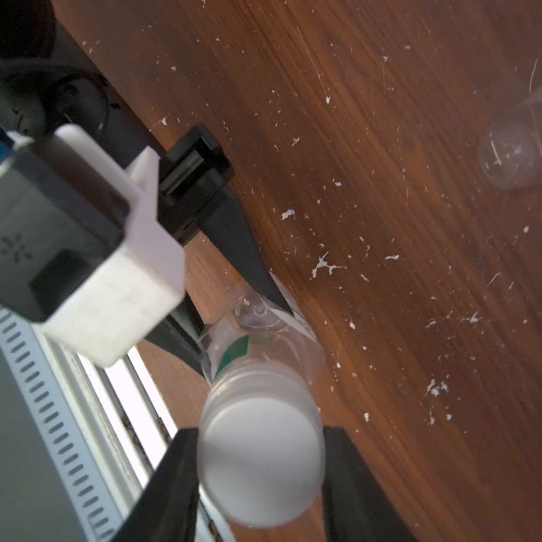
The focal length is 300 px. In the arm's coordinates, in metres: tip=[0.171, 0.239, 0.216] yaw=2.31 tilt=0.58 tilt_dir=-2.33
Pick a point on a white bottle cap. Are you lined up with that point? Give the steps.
White bottle cap: pixel (262, 464)
Spot straight below the gripper: (249, 445)
Offset right in the image ≈ 0.004 m
Offset up in the image ≈ 0.000 m
Image right, in the arm's axes = (cos(yaw), sin(yaw)) = (cos(2.31), sin(2.31)) = (-0.674, 0.739)
Image up, in the arm's axes = (-sin(yaw), cos(yaw)) = (-0.739, -0.674)
Move = offset right · image right + offset up · image up = 0.004 · (-0.674, 0.739) + 0.000 · (-0.739, -0.674) = (-0.003, 0.003) m
Goal = tip + move = (0.171, 0.239) + (-0.003, 0.003) = (0.168, 0.242) m
Length of the move = √((-0.003)² + 0.003²) = 0.004 m
Lined up (within 0.02 m)? 0.004 < 0.02, so yes
